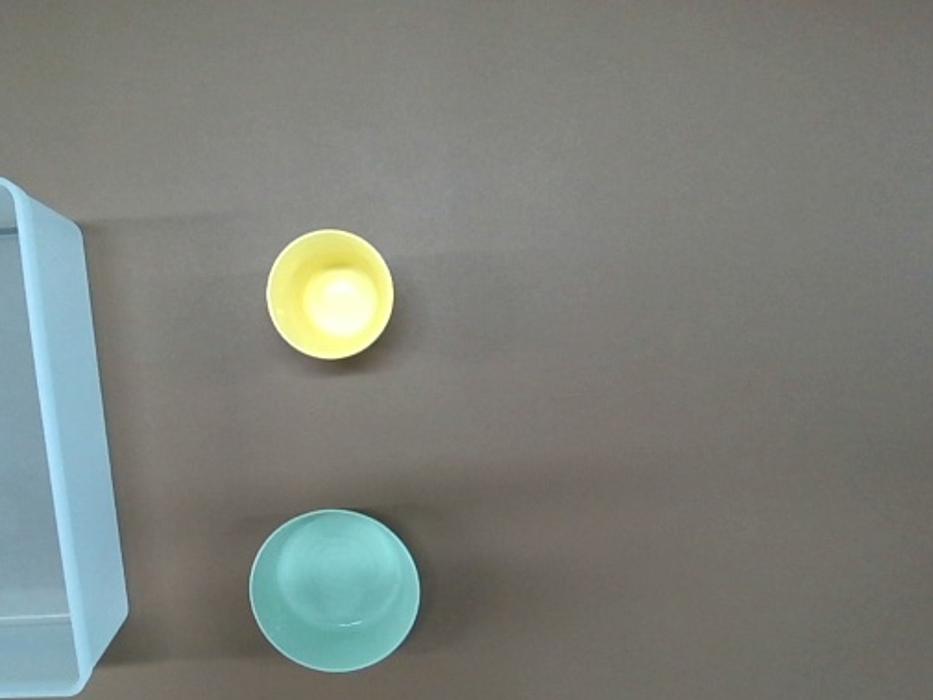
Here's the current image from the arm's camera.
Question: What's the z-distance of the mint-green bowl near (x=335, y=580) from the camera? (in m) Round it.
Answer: 0.55 metres

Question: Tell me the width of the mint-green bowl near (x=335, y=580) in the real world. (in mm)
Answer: 122 millimetres

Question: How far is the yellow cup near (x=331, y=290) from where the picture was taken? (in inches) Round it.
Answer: 20 inches

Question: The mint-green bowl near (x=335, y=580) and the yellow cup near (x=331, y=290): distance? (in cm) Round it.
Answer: 22 centimetres

